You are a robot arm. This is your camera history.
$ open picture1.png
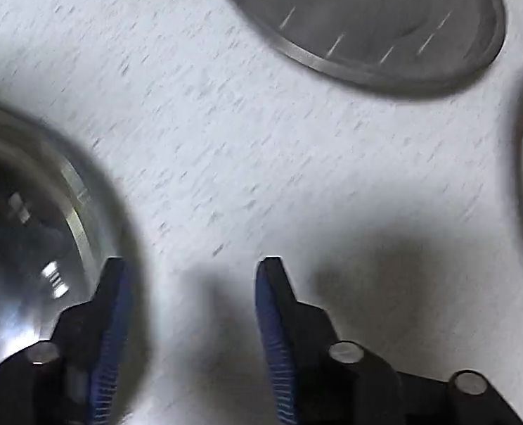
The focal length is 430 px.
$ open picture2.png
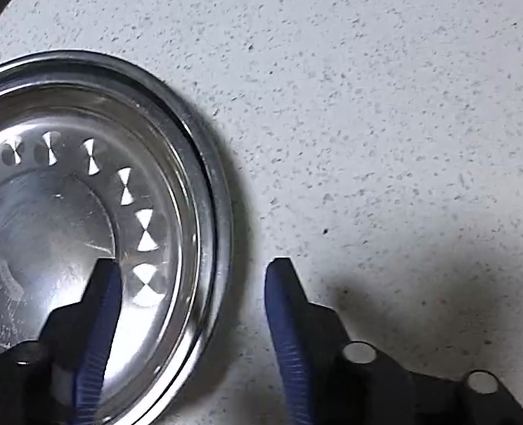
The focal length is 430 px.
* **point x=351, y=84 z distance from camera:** 20cm
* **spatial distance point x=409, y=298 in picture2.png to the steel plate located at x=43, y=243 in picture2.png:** 16cm
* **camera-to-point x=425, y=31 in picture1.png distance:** 22cm
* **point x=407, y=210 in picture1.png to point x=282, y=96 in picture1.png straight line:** 8cm
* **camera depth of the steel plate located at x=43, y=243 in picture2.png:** 18cm
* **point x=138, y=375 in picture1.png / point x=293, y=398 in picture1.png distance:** 10cm
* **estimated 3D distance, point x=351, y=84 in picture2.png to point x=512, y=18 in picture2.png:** 13cm
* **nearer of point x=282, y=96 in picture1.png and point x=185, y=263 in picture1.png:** point x=185, y=263 in picture1.png
